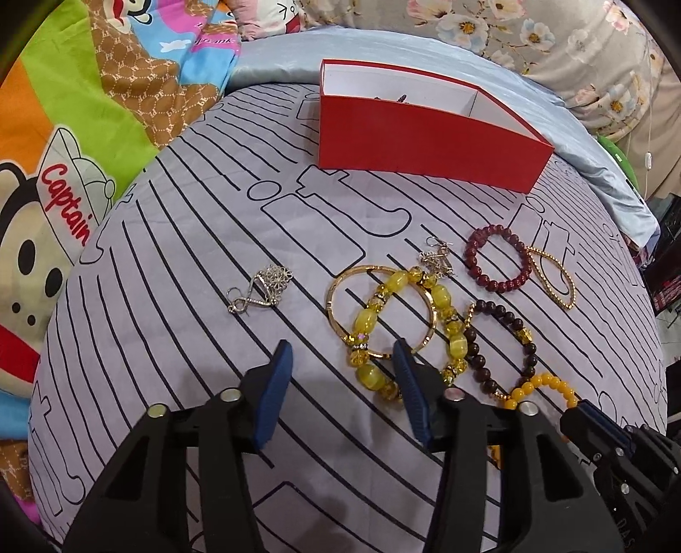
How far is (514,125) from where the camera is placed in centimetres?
22.5

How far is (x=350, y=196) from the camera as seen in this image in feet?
0.62

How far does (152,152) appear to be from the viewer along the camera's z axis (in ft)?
0.81

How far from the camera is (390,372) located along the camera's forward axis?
125mm

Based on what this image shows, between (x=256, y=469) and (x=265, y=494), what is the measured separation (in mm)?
14

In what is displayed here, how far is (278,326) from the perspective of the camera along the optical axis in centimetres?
13.3

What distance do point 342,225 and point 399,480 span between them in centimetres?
15.4

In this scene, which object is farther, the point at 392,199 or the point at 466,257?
the point at 392,199

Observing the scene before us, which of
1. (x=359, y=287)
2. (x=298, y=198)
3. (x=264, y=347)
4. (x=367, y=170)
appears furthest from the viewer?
(x=367, y=170)

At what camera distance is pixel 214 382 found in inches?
4.45

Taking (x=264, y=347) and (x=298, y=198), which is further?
(x=298, y=198)

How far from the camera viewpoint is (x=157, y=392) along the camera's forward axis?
104 mm

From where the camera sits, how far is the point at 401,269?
0.16m

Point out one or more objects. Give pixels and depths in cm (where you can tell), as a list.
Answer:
- gold bangle [341,289]
- colourful cartoon blanket [64,149]
- red box [426,141]: 17.8 cm
- silver pendant [260,289]: 14.3 cm
- chunky yellow stone bracelet [370,374]

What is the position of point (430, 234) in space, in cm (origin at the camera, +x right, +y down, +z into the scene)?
(6.3, -2.9, 17.4)

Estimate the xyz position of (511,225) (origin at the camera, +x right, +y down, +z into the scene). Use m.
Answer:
(0.149, -0.044, 0.190)

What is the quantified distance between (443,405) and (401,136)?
18.3cm

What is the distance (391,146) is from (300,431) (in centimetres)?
20.1
